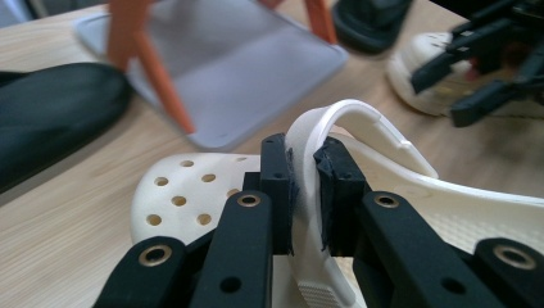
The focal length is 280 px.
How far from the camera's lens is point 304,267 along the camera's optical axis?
93 mm

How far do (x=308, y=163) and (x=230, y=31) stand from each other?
32.2 centimetres

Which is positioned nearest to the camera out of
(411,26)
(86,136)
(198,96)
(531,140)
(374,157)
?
(374,157)

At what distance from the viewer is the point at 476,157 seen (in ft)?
0.996

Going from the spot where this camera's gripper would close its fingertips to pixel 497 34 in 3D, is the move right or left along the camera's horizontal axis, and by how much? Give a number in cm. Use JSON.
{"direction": "right", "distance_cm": 18.1}

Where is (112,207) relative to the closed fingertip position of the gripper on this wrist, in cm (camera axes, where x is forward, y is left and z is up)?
(10.1, 13.3, -3.4)

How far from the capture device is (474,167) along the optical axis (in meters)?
0.295

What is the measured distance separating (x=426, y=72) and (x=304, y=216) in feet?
0.755

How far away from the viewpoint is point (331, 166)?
0.090 metres

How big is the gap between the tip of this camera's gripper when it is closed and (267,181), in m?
0.034

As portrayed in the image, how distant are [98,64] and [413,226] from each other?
301mm

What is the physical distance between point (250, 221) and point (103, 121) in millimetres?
229

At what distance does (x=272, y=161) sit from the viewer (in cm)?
9.2

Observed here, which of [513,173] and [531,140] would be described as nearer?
[513,173]

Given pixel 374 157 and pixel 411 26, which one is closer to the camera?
pixel 374 157

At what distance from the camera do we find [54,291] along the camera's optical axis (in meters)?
0.177

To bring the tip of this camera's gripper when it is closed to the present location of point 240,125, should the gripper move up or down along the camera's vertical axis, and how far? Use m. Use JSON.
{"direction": "up", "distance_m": 0.036}

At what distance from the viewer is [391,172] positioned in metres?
0.170

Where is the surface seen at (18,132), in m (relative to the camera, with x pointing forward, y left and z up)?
(0.209, 0.192, 0.016)

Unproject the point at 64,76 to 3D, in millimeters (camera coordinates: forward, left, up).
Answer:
(248, 186, 70)

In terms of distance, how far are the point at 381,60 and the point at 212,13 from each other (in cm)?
24.5

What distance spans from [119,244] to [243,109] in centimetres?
16.1

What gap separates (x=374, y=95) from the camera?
0.342m

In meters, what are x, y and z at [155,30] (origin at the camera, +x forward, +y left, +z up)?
(0.345, 0.145, 0.155)

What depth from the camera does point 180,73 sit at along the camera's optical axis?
0.304m

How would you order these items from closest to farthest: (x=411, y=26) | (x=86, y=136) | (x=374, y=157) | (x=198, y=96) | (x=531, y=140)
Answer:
1. (x=374, y=157)
2. (x=86, y=136)
3. (x=198, y=96)
4. (x=531, y=140)
5. (x=411, y=26)

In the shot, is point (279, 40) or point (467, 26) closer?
point (467, 26)
